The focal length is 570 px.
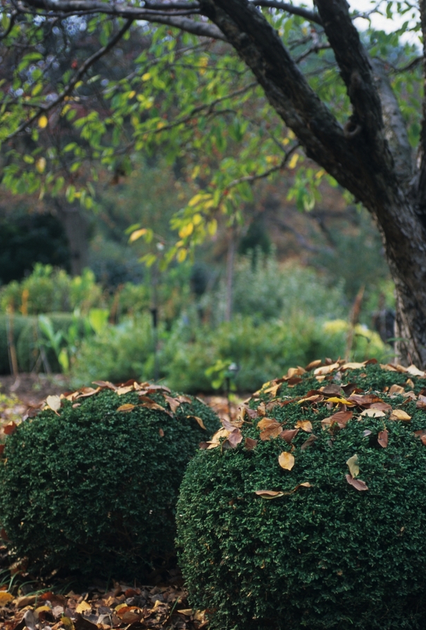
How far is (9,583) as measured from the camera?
9.17 ft

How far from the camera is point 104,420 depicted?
272 cm

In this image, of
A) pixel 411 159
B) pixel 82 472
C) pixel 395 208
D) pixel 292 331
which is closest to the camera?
pixel 82 472

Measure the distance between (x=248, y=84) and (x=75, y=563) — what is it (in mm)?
3686

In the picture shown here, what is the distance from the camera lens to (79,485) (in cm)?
256

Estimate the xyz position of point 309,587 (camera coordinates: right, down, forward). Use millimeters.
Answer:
(307, 867, 1793)

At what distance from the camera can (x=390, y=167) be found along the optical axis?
299 centimetres

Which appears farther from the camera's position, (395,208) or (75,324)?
(75,324)

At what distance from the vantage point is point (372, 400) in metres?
2.26

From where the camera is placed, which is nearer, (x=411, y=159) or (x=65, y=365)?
(x=411, y=159)

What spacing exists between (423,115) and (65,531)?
2903 mm

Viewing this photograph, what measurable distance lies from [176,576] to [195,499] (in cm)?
84

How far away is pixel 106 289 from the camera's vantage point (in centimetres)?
1389

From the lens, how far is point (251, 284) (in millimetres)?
13309

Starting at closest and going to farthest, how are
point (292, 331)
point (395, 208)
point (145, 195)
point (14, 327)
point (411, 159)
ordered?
point (395, 208) → point (411, 159) → point (292, 331) → point (14, 327) → point (145, 195)

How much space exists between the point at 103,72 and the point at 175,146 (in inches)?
276

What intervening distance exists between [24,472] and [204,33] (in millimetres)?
2694

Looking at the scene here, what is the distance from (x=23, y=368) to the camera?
8706mm

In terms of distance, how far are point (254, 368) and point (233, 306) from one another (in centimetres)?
613

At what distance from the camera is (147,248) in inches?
720

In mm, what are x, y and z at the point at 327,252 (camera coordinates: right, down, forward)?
(3586, -1936, 17924)

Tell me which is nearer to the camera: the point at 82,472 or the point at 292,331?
the point at 82,472

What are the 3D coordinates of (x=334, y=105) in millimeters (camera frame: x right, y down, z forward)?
(1140, -1956, 5407)
